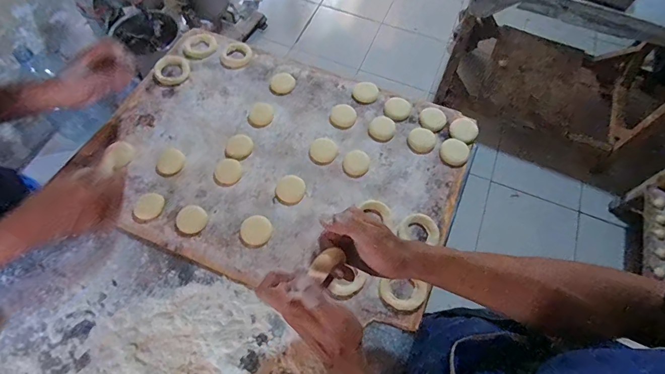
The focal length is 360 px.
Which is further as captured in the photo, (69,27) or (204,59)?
(69,27)

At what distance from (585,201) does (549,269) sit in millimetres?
1452

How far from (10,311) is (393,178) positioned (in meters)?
0.59

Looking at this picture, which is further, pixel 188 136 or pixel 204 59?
pixel 204 59

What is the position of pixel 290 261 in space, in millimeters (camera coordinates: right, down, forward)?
(-62, 111, 534)

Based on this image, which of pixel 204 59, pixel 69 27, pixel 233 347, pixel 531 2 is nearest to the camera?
pixel 233 347

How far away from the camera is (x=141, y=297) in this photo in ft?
1.70

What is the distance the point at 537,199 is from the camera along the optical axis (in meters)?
1.57

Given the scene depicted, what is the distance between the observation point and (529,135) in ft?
5.71

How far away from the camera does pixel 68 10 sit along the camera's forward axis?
163.0 centimetres

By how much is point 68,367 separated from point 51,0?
5.812 feet

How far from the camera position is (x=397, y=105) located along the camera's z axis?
2.140ft

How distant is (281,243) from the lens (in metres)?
0.55

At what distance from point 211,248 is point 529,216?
4.837ft

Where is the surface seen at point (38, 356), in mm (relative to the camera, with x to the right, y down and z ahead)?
(-395, 228, 482)

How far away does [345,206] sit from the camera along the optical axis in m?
0.57

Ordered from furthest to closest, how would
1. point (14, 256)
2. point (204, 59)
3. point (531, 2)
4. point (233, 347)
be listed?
point (531, 2), point (204, 59), point (14, 256), point (233, 347)

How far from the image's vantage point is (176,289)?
20.57 inches

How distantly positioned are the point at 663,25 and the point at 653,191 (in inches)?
23.35

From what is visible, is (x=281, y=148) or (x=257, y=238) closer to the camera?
(x=257, y=238)

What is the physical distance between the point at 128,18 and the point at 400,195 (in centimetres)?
157.1

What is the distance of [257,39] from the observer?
2039 millimetres

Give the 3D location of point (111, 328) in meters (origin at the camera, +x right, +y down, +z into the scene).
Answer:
(-0.307, 0.196, 0.498)
